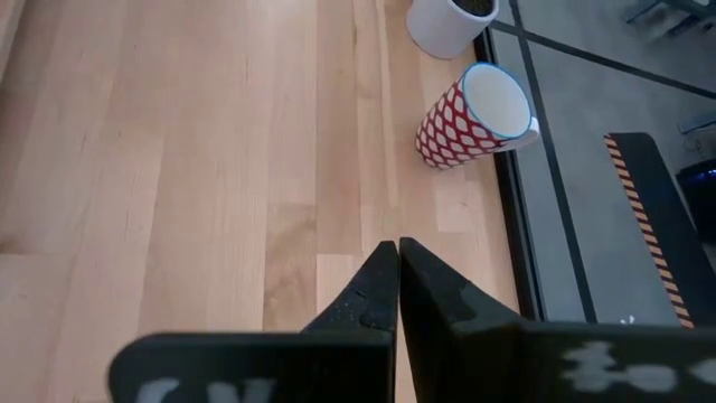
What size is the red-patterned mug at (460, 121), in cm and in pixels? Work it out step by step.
Physical size ≈ 12.2 cm
Edges: (415, 142), (525, 93)
Apparent size = √((525 - 415)² + (142 - 93)²) = 120 px
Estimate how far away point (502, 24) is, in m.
2.033
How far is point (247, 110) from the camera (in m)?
0.359
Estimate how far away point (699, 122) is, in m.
2.464
